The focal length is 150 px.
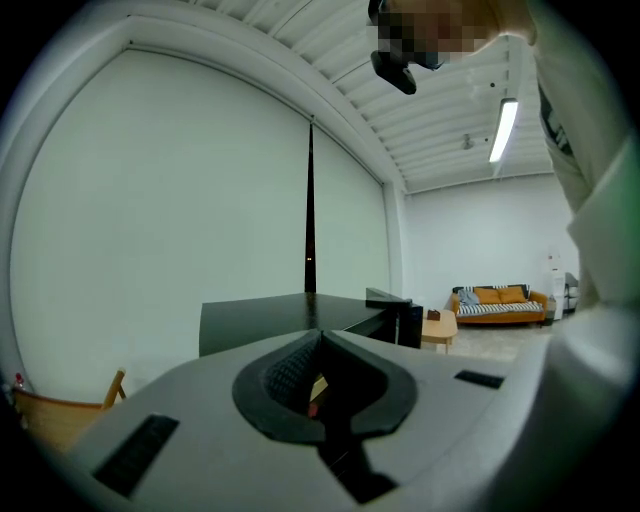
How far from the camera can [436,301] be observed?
277.6cm

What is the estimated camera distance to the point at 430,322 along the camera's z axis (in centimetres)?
155.5

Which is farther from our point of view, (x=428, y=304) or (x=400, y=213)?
(x=428, y=304)

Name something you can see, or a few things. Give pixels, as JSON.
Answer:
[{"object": "orange sofa", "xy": [497, 301]}]

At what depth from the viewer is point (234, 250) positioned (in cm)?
74.3

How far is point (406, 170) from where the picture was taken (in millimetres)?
2555

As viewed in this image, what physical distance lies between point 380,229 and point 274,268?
1897mm

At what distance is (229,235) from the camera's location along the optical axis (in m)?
0.72

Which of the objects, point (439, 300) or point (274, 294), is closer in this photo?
point (274, 294)

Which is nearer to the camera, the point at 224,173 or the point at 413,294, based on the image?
the point at 224,173

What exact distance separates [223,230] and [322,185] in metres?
0.92

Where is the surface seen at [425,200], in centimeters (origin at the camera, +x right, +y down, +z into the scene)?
(240.4, -127.9, 295.3)

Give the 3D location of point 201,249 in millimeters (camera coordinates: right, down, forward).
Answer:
(-572, -31, 615)

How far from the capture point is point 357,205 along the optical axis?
1742mm

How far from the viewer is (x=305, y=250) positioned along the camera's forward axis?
112.7cm

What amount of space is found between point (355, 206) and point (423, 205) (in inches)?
94.50

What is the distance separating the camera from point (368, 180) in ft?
6.94

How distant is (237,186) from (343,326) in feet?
2.94
